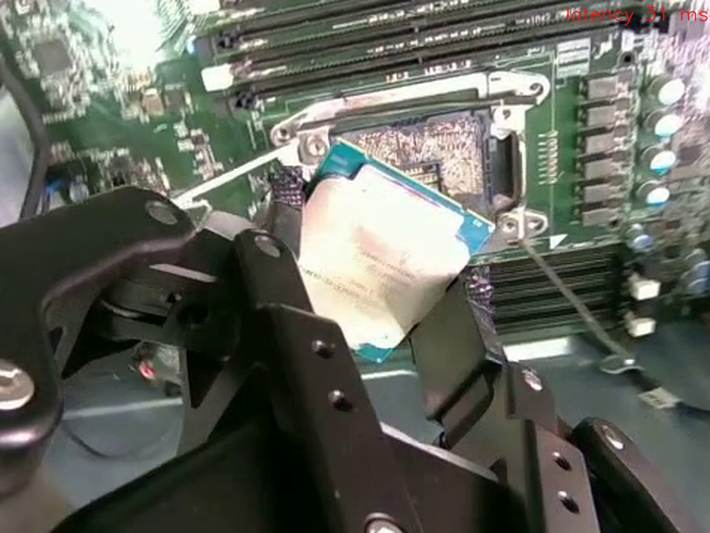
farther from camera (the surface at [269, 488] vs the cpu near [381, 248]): cpu near [381, 248]
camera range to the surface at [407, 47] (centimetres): 21
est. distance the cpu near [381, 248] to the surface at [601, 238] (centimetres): 15
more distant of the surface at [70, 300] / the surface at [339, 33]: surface at [339, 33]
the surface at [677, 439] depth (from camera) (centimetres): 23
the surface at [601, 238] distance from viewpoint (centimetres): 25
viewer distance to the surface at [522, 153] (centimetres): 23
